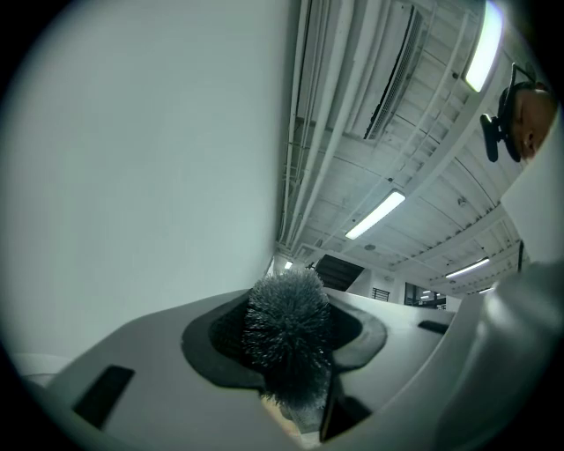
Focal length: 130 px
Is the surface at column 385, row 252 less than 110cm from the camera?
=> nope
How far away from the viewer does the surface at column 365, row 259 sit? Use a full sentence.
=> Relative to the camera, the surface at column 365, row 259 sits at a depth of 308.8cm.
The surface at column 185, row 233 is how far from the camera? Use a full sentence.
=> Looking through the camera, the surface at column 185, row 233 is about 49.0cm away.
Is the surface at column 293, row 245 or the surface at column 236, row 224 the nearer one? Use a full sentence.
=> Comparing how far the surface at column 293, row 245 and the surface at column 236, row 224 are from the camera, the nearer is the surface at column 236, row 224.
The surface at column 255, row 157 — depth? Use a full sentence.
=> The distance from the camera to the surface at column 255, row 157 comes out to 85.1cm.
